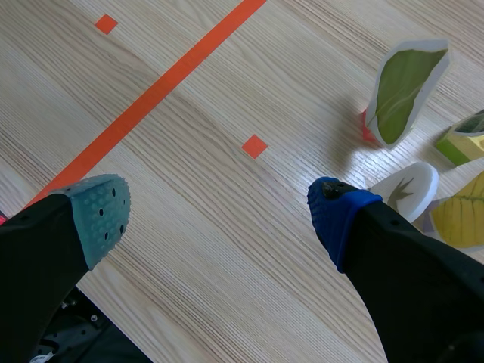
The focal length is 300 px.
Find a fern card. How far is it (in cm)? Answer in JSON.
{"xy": [411, 71], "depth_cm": 22.6}
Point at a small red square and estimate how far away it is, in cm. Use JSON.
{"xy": [254, 145], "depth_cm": 31.2}
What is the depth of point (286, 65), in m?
0.336
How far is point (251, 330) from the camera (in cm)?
27.1
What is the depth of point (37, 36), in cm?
32.3
